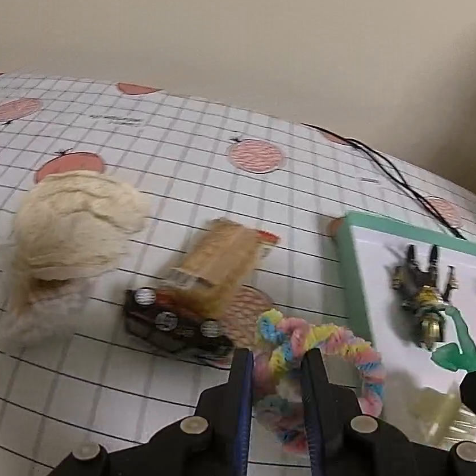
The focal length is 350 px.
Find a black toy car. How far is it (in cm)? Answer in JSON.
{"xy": [153, 319], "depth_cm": 18.9}
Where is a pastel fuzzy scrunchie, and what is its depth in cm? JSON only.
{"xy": [288, 339], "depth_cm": 12.1}
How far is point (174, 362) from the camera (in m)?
0.206
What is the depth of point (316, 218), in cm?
33.3
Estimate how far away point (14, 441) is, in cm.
14.1
